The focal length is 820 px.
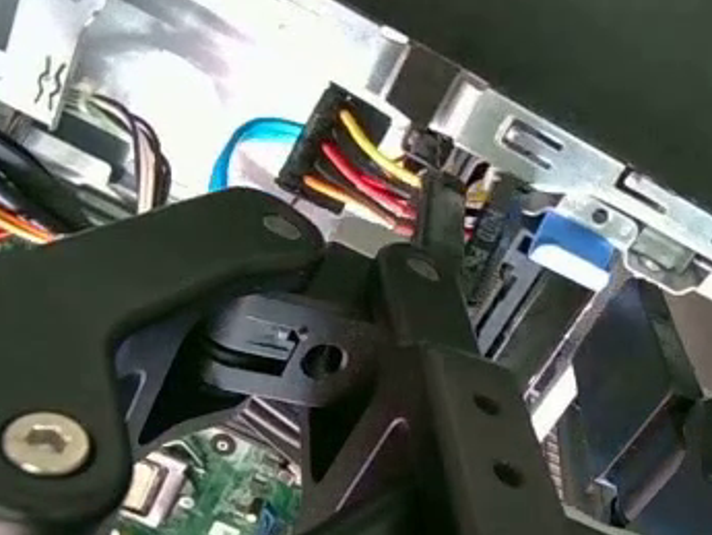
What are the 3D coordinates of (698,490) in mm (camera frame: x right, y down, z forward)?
(45, 29, 101)

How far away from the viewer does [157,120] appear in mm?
338

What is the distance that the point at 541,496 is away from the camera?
0.08 m

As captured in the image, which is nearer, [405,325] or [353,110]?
[405,325]

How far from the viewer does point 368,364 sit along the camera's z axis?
11.3 cm

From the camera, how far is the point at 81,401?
7.6 cm

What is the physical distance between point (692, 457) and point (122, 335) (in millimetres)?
74

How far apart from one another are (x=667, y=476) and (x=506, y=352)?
0.07 meters

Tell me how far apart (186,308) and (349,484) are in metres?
0.03

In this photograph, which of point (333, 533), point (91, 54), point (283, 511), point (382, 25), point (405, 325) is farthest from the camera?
point (283, 511)

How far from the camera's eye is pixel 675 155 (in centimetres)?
13.7

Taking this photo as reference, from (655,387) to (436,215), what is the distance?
0.05m

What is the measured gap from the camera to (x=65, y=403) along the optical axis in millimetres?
75

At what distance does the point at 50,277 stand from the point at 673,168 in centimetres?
10.1

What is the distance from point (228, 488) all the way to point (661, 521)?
0.31 metres

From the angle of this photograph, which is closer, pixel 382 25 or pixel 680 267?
pixel 382 25

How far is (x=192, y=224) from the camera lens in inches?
4.18

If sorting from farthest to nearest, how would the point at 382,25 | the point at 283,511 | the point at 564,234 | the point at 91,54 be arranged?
the point at 283,511 > the point at 91,54 > the point at 564,234 > the point at 382,25

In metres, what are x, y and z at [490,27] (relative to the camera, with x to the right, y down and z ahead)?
(0.022, -0.039, 0.134)

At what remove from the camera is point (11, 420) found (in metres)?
0.07

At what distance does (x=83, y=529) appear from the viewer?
0.07m

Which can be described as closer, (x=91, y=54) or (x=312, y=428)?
(x=312, y=428)

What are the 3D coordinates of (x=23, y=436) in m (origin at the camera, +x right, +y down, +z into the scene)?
(-0.027, 0.014, 0.071)
